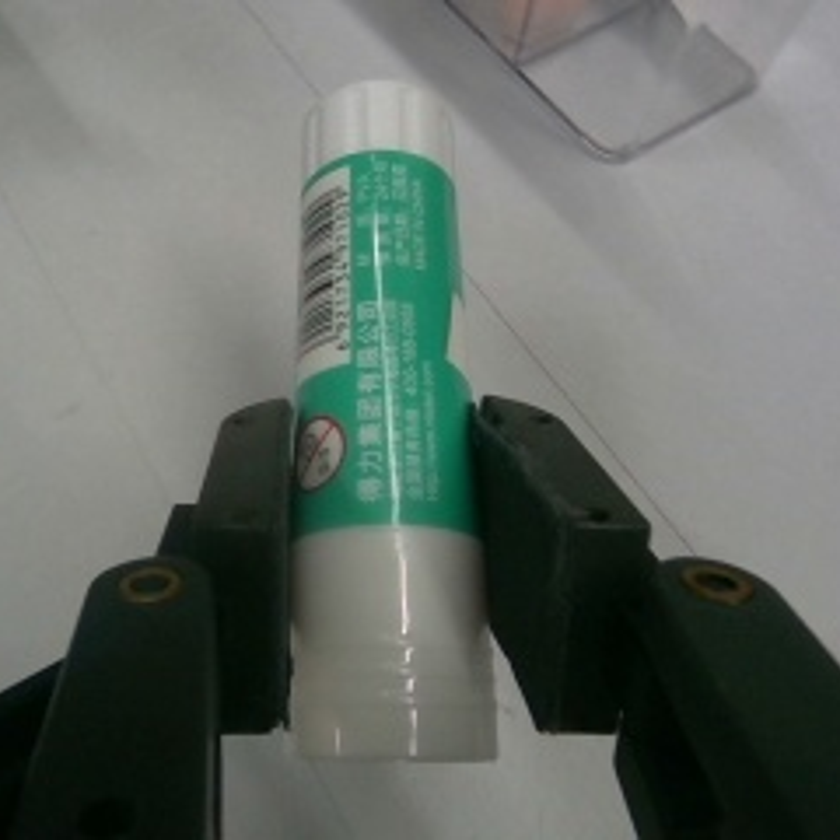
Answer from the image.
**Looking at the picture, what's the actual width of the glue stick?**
0.8 in.

